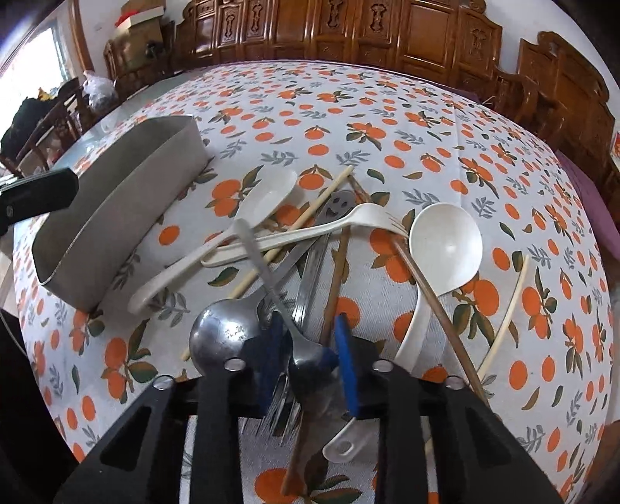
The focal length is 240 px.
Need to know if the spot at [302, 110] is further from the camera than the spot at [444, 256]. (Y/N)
Y
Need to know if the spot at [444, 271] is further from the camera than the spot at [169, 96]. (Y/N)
N
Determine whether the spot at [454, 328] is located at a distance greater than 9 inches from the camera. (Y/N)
N
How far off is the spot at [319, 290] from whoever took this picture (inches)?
5.7 inches
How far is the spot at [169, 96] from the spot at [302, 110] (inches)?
17.5 inches
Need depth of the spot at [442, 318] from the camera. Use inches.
4.7 inches
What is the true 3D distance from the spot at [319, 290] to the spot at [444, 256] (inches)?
3.3 inches
